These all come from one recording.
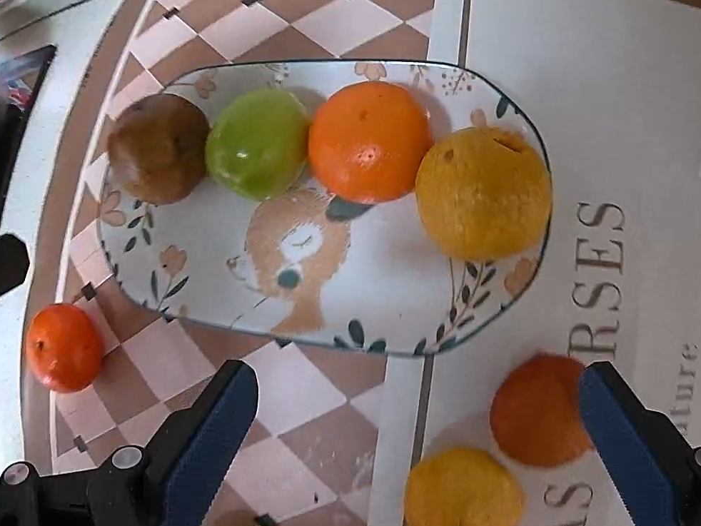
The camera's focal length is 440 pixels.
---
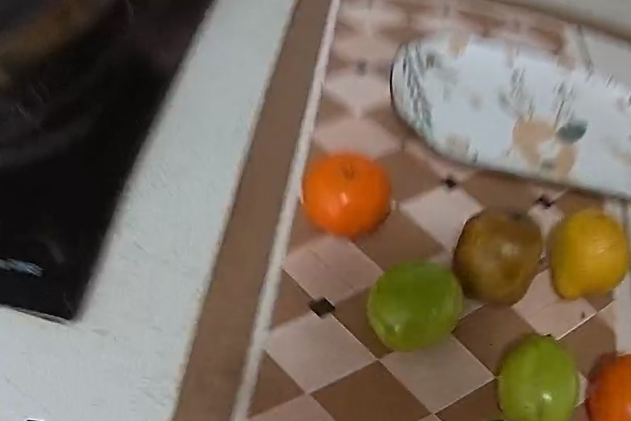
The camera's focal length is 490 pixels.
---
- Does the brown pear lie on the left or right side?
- Right
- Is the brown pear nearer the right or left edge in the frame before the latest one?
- Left
